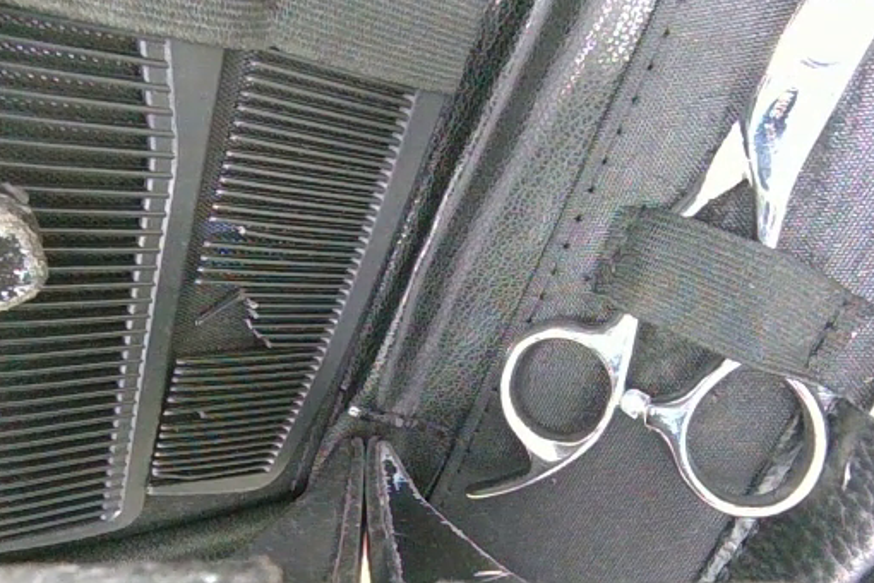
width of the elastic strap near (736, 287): 21 millimetres
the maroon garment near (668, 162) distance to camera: no maroon garment visible
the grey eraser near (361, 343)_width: grey eraser not found
